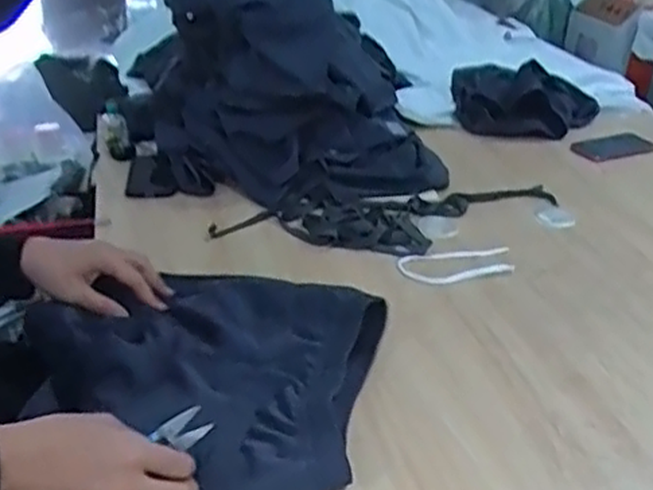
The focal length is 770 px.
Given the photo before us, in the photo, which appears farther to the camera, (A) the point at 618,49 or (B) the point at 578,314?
(A) the point at 618,49

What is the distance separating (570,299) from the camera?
3.203 feet

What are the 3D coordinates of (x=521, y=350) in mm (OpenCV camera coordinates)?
(220, 119, 866)

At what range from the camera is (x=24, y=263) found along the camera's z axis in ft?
2.74

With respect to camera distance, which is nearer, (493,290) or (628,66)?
(493,290)

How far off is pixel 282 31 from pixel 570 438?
708 mm

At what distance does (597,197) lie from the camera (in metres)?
1.26

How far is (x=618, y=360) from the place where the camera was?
2.876 feet

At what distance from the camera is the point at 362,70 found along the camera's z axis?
1.21 metres

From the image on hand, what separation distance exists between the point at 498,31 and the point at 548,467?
170.4cm

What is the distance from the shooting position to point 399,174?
1252mm

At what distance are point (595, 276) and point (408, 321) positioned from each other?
31.2 cm

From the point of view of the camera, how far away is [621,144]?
1417 millimetres

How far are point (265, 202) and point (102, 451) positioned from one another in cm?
61.7

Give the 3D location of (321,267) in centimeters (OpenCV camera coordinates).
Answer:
(-0.7, 2.9, 102.4)

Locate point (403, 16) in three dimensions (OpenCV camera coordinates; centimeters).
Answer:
(17.3, -51.5, 173.7)

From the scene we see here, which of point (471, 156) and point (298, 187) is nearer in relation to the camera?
point (298, 187)

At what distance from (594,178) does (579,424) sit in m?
0.66

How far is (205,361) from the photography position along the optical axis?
2.589 ft

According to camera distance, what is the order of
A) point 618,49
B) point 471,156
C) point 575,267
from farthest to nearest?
point 618,49 > point 471,156 > point 575,267

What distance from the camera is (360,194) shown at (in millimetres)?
1194

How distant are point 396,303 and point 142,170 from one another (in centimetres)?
54.7

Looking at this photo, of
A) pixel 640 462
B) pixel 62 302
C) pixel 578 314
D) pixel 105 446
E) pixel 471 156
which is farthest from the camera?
pixel 471 156
